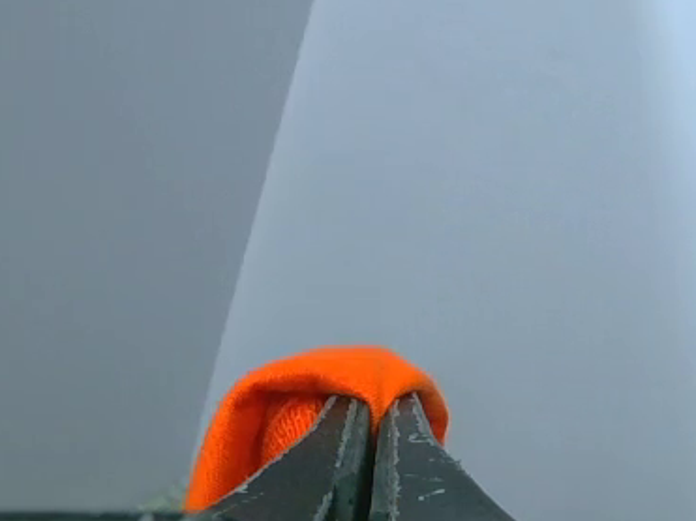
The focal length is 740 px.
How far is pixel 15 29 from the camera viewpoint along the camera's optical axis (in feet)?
1.76

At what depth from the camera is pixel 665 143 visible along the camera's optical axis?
0.64 m

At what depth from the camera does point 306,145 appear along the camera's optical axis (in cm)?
83.7

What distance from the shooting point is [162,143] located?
2.308ft

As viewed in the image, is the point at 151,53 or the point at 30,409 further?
the point at 30,409

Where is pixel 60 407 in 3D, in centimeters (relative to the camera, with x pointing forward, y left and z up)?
(74.7, 28.4, -14.7)

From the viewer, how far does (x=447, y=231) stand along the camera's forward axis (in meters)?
0.76

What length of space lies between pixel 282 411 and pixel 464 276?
636 mm

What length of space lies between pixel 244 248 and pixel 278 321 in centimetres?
9.7

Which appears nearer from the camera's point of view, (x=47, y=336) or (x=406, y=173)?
(x=47, y=336)

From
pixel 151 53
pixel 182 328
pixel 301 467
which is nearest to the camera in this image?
pixel 301 467

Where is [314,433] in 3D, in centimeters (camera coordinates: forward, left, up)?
(10.9, 0.5, -2.6)

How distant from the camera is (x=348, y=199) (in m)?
0.82

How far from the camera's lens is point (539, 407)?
74.1 centimetres

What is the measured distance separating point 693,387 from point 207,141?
1.733 feet

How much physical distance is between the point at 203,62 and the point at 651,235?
1.453 feet

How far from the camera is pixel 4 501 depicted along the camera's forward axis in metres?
0.74

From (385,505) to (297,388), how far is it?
0.183ft

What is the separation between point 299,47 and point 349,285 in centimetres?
26.5

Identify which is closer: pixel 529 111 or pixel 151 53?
pixel 151 53

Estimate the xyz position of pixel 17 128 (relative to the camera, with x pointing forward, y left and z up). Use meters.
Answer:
(0.572, 0.244, 0.097)

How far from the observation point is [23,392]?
696 millimetres

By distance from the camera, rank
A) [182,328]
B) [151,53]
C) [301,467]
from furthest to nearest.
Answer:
[182,328] > [151,53] > [301,467]
